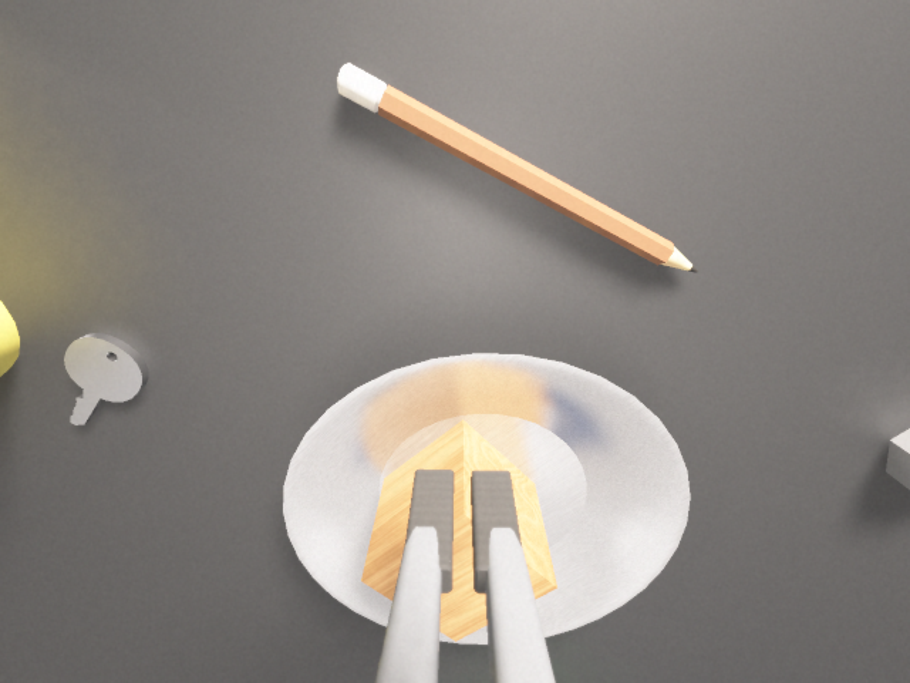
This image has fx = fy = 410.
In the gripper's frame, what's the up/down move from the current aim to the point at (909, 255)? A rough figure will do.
4 centimetres up.

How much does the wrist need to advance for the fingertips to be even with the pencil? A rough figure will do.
6 centimetres.

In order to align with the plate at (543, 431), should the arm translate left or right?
Right.

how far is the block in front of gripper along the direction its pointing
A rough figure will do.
4 centimetres.

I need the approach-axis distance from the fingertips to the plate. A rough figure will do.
7 centimetres.

